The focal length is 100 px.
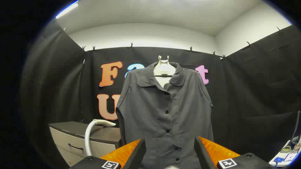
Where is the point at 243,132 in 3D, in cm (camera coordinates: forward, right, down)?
(73.8, 111.7, 64.0)

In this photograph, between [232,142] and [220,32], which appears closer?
[232,142]

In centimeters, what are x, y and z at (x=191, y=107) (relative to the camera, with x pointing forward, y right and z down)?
(45.7, 19.3, 12.3)

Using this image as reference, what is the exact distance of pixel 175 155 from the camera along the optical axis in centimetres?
37.0

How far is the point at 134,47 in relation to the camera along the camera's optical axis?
4.657 feet

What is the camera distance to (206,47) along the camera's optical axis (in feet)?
6.53

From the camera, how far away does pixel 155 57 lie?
4.442 ft

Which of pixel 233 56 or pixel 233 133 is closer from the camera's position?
pixel 233 133

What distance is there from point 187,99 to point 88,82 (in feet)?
4.19

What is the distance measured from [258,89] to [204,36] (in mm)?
2048

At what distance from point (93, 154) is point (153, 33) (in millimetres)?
2253

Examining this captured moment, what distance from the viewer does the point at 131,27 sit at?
6.214ft

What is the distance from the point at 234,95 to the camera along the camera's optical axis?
1.07 meters

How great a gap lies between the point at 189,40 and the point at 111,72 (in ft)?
5.68

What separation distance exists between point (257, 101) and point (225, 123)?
1.837ft

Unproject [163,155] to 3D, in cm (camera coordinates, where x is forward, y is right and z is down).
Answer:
(37.2, 4.4, 37.4)

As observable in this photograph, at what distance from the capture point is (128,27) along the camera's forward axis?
1882 millimetres

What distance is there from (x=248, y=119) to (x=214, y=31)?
257.1 centimetres

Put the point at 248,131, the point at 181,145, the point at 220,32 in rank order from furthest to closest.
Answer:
the point at 220,32 → the point at 248,131 → the point at 181,145

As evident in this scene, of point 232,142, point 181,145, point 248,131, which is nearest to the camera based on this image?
point 181,145

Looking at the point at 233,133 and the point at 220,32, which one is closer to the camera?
the point at 233,133

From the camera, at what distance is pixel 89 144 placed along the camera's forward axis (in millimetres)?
370

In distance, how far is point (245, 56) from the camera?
0.94m
